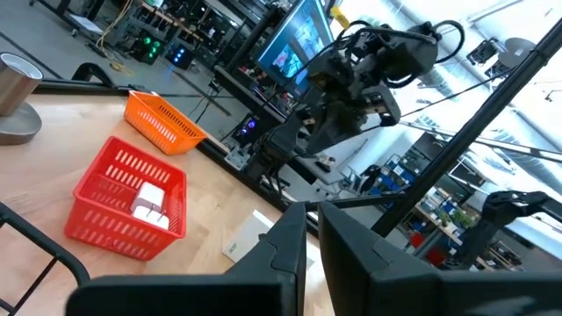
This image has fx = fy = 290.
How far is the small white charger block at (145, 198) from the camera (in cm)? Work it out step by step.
Actual size ≈ 3.5 cm
Edge pixels: (136, 196), (162, 202)
Size in the image = √((162 − 136)² + (202 − 196)²) = 27 px
Distance from the camera = focal length × actual size / size in the image = 290 × 3.5 / 27 = 37.6 cm
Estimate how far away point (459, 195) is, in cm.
409.1
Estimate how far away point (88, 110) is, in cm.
50.0
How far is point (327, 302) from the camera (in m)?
0.510
